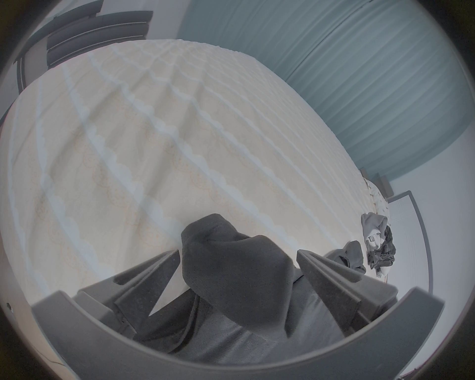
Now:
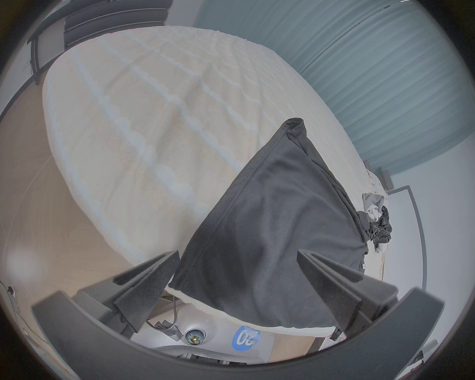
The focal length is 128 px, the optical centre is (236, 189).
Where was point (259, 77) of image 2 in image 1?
[205, 86]
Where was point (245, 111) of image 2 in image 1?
[136, 158]
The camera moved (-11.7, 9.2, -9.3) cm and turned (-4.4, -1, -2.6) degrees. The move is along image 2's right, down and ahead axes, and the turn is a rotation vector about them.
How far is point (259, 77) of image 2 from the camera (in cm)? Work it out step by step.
Match in image 1: (205, 86)
Lens distortion: too large to triangulate
Estimated depth ≈ 29.8 cm
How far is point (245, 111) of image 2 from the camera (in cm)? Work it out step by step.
Match in image 1: (136, 158)
Lens distortion: too large to triangulate
Estimated depth ≈ 20.4 cm
